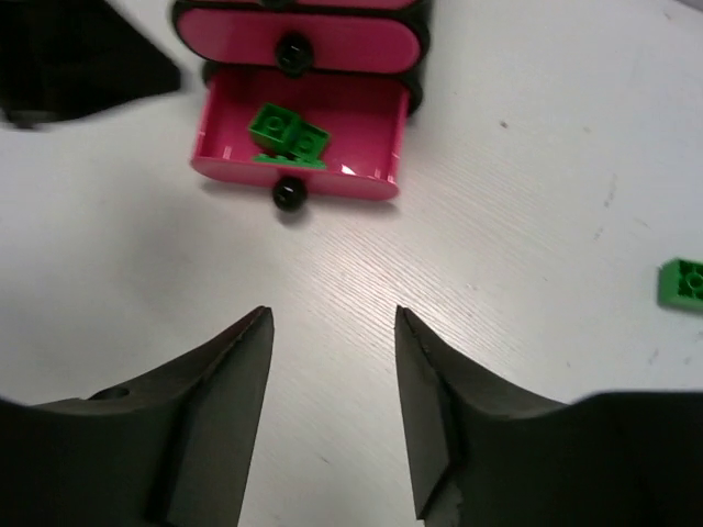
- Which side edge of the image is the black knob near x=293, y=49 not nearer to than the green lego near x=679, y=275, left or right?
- Right
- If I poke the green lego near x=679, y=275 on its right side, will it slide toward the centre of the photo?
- Yes
